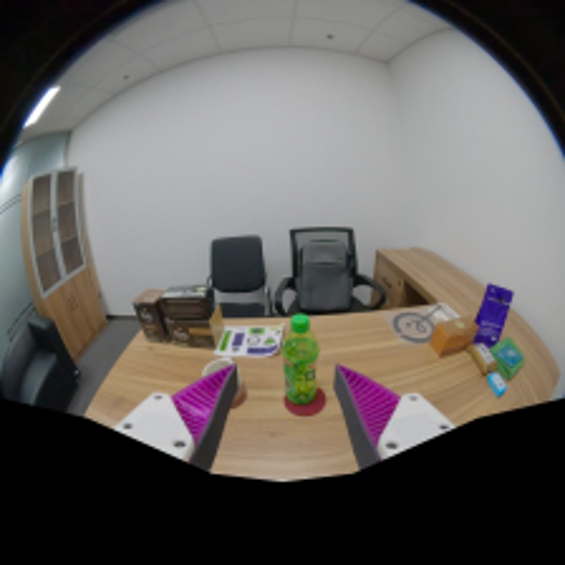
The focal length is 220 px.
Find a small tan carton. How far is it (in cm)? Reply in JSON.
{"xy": [450, 331], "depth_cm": 44.3}
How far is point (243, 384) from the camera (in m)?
0.427
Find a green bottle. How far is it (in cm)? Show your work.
Location: (301, 369)
Edge pixels: (283, 359), (316, 359)
Size in the image = 316 - 283 = 33 px
Real size ~ 5.6 cm
Distance from the camera = focal length * real size / size in the image = 220 * 5.6 / 33 = 37.3 cm
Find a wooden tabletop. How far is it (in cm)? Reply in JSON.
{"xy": [152, 374], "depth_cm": 47.1}
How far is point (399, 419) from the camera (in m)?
0.069
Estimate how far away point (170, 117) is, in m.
1.263
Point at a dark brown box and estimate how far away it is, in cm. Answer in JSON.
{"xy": [177, 314], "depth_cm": 54.1}
